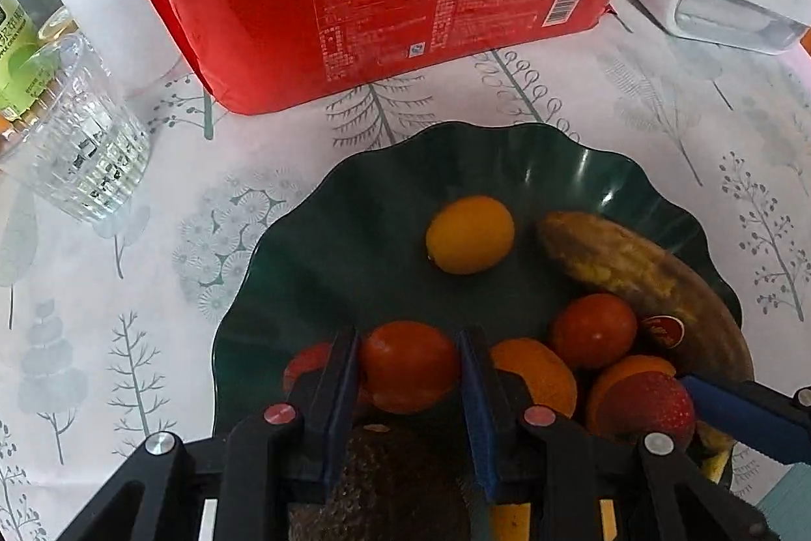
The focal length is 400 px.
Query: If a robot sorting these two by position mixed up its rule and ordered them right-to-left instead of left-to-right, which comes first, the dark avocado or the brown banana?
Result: the brown banana
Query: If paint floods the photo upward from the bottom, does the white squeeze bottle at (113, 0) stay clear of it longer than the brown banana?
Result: yes
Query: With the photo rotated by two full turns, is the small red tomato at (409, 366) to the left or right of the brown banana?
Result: left
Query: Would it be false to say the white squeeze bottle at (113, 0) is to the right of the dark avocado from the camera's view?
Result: yes
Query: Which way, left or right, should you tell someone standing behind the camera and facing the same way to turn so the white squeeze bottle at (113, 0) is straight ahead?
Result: left
